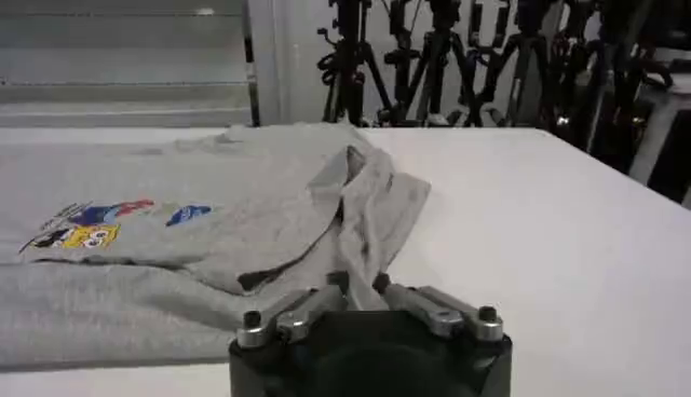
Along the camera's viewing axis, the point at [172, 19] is 112 cm out.
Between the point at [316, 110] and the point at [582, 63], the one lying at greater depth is the point at [316, 110].
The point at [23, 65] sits 114 cm from the camera.
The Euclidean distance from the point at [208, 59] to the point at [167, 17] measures 16 cm.
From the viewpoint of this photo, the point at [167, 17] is 111 cm away.
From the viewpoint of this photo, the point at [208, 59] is 118 cm away.
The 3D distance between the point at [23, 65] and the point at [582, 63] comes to 175 cm.
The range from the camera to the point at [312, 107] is 146 cm.
